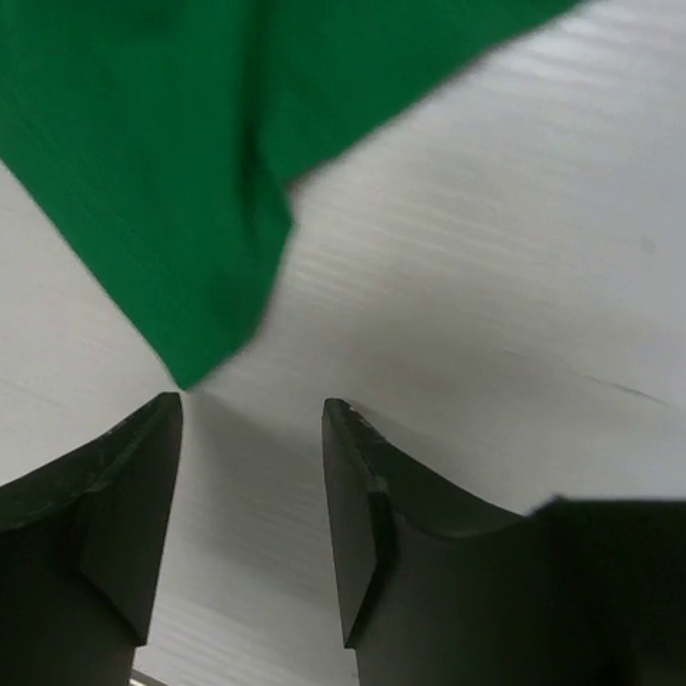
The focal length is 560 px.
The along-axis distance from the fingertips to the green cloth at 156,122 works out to 49 millimeters.
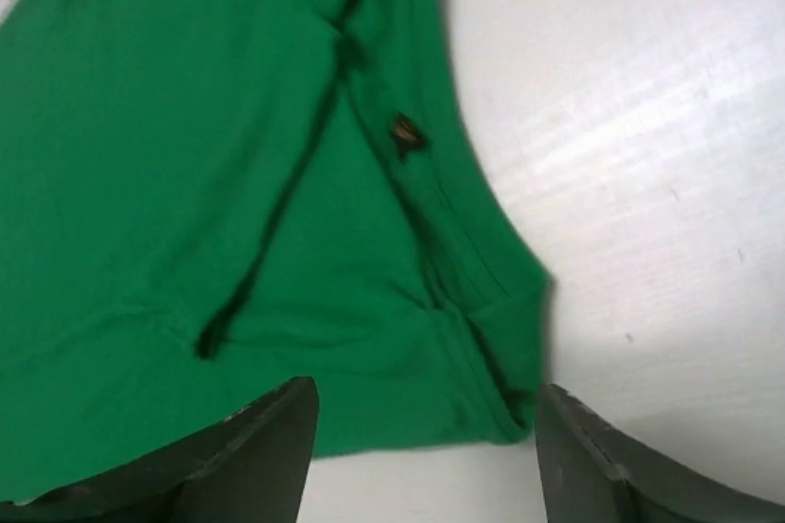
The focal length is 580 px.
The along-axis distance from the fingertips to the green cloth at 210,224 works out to 135 millimeters.
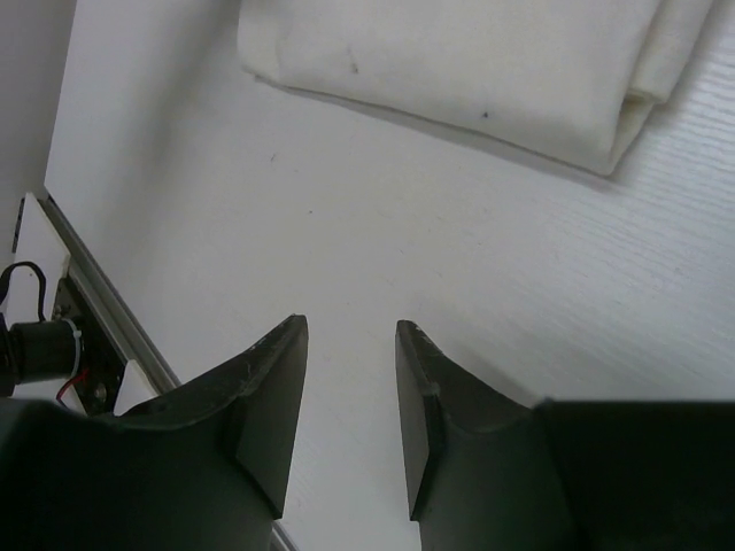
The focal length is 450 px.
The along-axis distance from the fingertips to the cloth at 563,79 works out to 74 millimeters.
